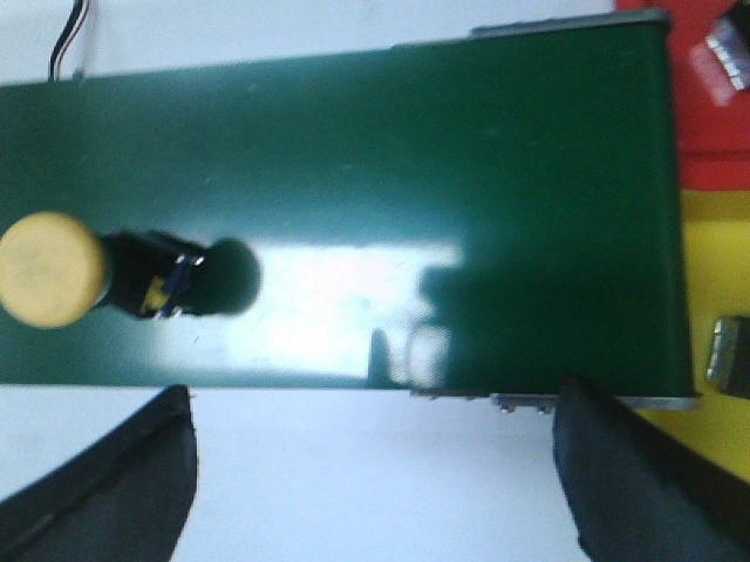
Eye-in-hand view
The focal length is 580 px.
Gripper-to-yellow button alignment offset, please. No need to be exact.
left 10 cm and up 1 cm
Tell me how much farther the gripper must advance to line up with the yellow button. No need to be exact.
7 cm
